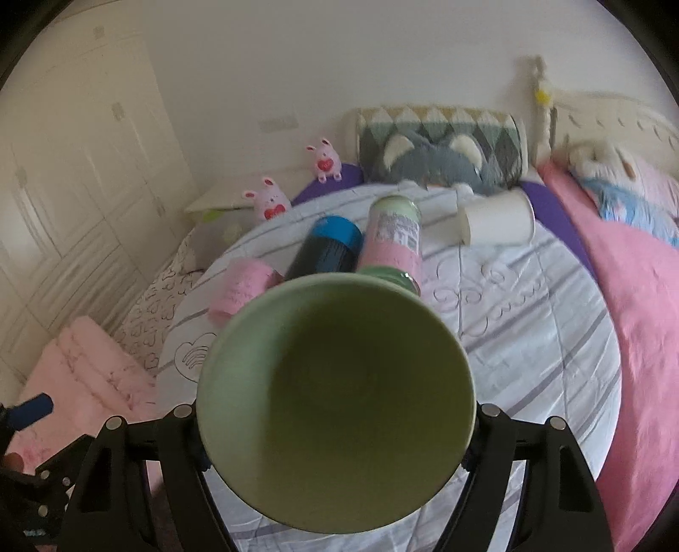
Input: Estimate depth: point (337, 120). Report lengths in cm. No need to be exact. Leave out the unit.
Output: 109
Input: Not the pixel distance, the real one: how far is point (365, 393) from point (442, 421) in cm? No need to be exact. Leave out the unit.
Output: 4
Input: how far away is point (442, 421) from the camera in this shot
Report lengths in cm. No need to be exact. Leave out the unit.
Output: 8
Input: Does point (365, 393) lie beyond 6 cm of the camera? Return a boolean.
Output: true
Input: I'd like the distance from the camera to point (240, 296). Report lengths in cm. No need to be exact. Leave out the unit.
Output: 24
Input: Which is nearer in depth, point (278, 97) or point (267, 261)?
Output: point (267, 261)
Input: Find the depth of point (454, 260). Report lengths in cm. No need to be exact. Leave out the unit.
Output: 28
